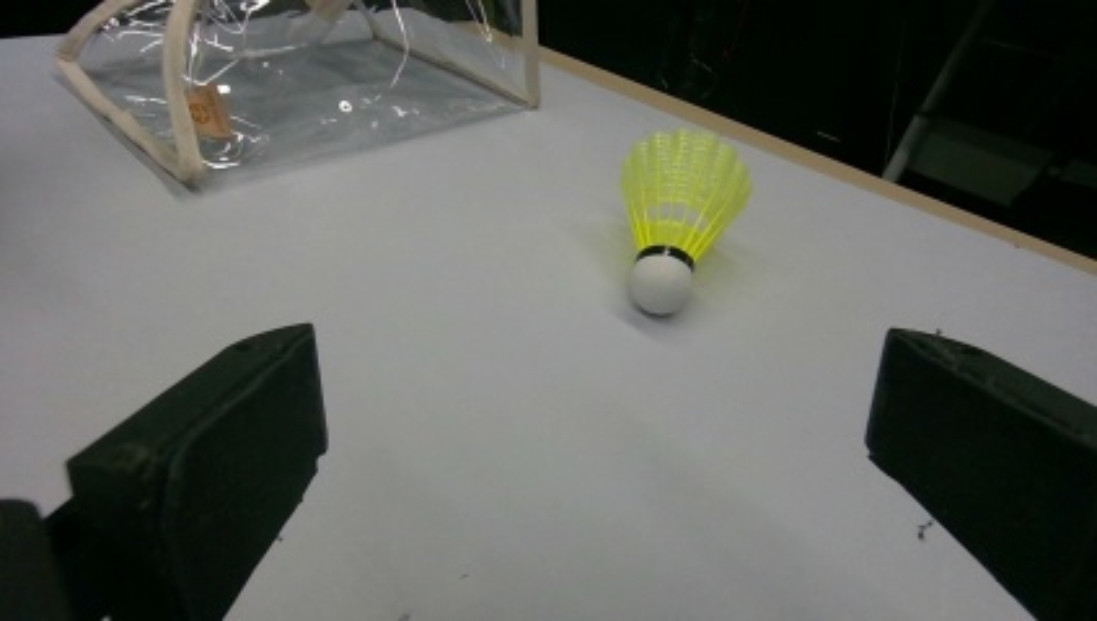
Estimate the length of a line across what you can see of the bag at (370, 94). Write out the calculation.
Real span ~ 30.0 cm
Edge pixels: (76, 94), (539, 94)
Apparent span = 539 - 76 = 463 px
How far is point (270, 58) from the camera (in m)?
0.400
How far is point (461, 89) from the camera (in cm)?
44.2
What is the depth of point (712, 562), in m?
0.165
